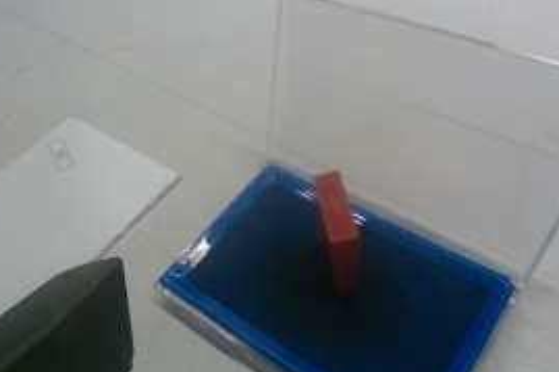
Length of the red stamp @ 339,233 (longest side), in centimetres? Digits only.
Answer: 5.1
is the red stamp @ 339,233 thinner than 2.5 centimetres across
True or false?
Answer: true
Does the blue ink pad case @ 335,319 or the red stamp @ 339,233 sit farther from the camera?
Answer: blue ink pad case
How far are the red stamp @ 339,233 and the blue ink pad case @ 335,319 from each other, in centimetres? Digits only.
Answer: 4.3
